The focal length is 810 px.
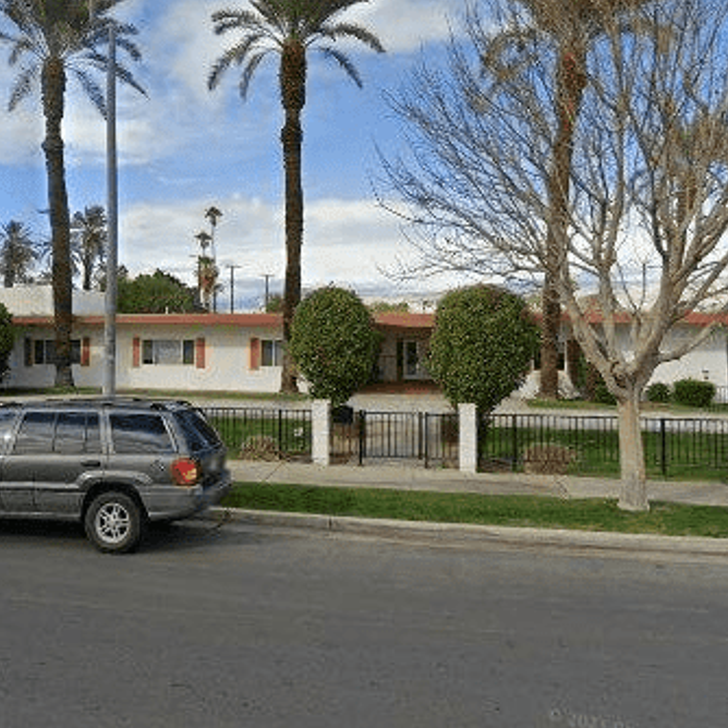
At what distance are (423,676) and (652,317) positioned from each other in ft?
22.7

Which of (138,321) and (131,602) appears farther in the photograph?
(138,321)

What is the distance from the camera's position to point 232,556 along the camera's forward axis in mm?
8785

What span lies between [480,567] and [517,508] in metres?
2.71

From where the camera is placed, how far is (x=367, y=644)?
605 centimetres

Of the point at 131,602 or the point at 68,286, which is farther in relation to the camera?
the point at 68,286

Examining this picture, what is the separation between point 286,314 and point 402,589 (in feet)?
65.8

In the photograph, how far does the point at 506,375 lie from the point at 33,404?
10080mm

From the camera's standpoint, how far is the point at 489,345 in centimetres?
1652

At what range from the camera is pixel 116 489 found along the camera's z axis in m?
8.75

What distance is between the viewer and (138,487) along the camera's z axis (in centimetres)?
867

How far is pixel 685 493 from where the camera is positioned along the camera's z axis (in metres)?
13.2

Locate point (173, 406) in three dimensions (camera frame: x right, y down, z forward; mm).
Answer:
(-2236, 491, 9250)

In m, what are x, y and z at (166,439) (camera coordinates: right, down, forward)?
(-2.20, 0.83, 8.82)

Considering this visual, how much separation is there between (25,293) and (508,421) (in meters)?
25.3

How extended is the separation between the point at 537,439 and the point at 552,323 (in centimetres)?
888

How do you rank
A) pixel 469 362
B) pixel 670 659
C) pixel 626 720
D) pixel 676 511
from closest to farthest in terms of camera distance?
pixel 626 720, pixel 670 659, pixel 676 511, pixel 469 362

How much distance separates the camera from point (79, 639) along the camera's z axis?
5812 millimetres

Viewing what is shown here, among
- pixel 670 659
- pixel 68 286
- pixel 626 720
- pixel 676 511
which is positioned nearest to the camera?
pixel 626 720

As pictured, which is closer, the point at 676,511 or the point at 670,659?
the point at 670,659

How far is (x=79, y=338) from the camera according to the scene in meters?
32.4

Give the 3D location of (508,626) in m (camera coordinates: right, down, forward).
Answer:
(1.12, 2.07, 6.60)

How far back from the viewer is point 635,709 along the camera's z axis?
16.6 ft
